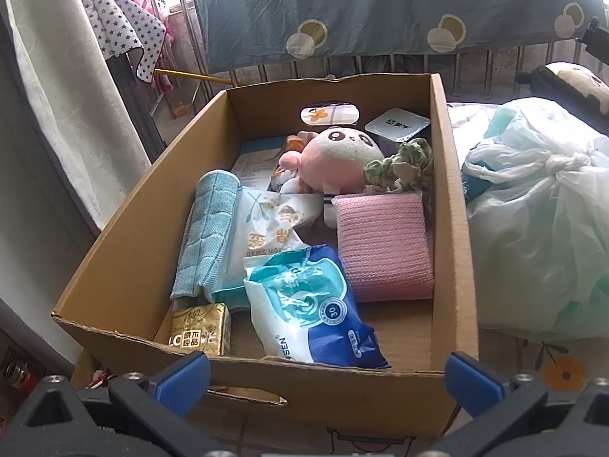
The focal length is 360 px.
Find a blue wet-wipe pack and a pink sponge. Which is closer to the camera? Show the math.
Blue wet-wipe pack: at (306, 319), depth ≈ 26.2 cm
Pink sponge: at (382, 238), depth ≈ 31.6 cm
Compare the depths: 26.2 < 31.6
Closer: blue wet-wipe pack
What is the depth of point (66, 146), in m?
0.548
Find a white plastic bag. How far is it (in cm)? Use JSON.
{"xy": [574, 238], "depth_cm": 19.7}
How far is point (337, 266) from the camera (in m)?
0.297
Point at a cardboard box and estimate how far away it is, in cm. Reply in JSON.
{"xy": [114, 306], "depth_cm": 27.4}
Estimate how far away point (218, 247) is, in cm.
32.9
